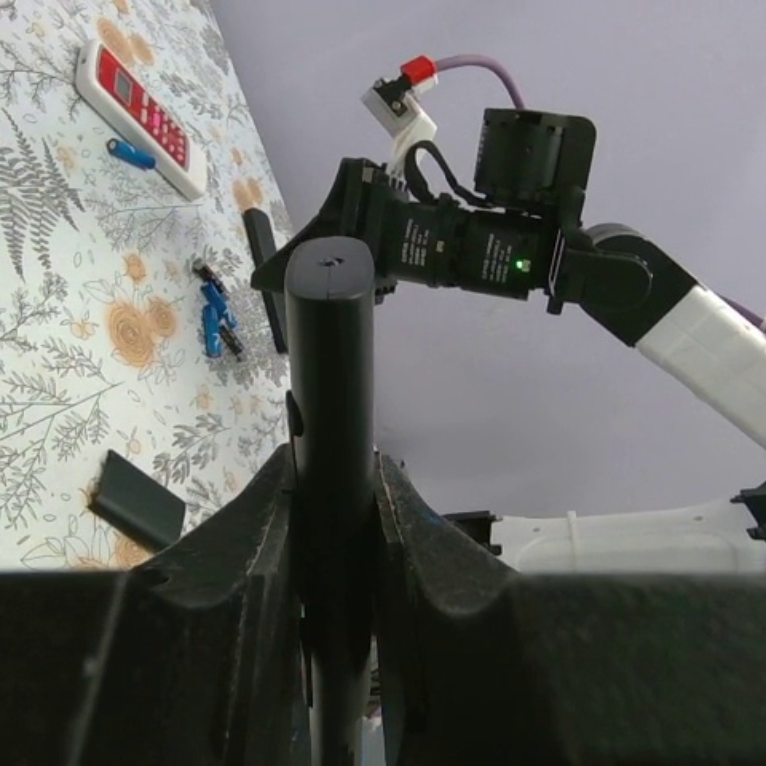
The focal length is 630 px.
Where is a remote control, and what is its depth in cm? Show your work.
Position in the image: (106, 83)
Edges: (79, 57), (205, 182)
Apparent span = sqrt((205 - 79)^2 + (182 - 57)^2) = 177 px
Physical span ≈ 13.1 cm
Depth = focal length * physical span / apparent span = 630 * 13.1 / 177 = 46.6 cm
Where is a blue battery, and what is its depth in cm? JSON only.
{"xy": [126, 152], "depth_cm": 45.6}
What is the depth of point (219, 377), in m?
0.49
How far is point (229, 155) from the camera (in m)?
0.64
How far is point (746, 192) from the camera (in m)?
0.65
